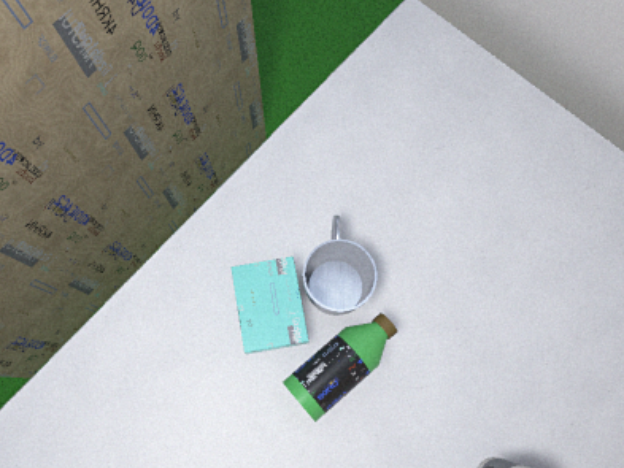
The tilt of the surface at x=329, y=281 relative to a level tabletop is 0°.
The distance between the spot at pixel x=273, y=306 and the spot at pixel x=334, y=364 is 10.1 centimeters.
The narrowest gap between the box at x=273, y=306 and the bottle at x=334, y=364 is 1.5 centimeters.
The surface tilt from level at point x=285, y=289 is 0°.
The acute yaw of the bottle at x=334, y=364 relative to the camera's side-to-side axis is 41°.
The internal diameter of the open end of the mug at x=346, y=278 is 7.8 centimeters.
